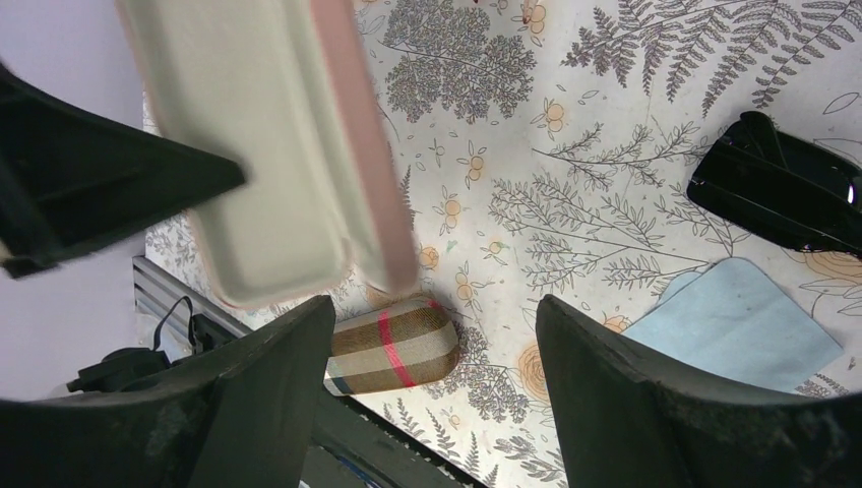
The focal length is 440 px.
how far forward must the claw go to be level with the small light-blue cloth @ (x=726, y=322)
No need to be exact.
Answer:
That'd be 3 cm.
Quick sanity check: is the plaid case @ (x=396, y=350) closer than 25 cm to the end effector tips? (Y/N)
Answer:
Y
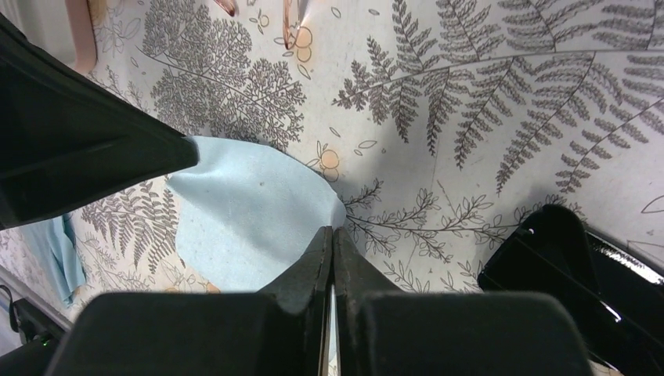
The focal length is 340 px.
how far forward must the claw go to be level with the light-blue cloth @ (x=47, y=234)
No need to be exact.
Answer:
That'd be 10 cm.
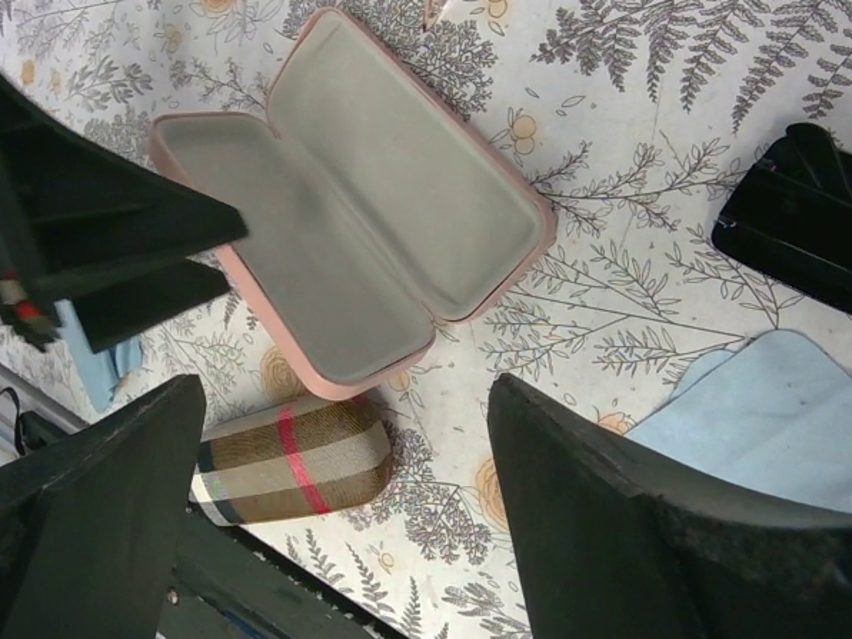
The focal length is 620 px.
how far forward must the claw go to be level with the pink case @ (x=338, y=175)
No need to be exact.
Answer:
That'd be 18 cm.
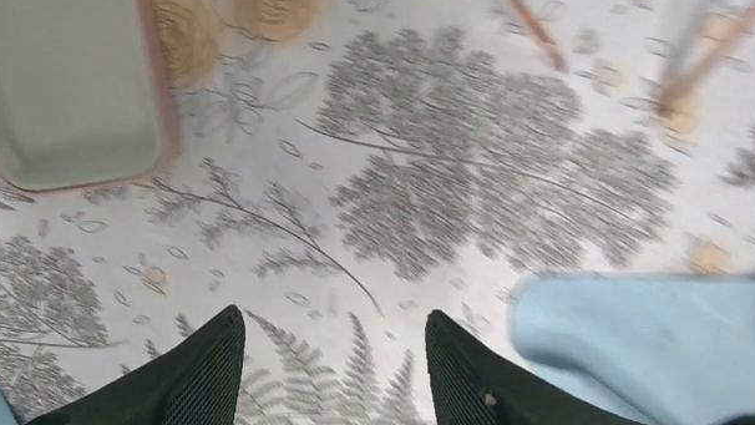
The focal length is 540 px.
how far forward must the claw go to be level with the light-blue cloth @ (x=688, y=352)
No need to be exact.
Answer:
That'd be 2 cm.
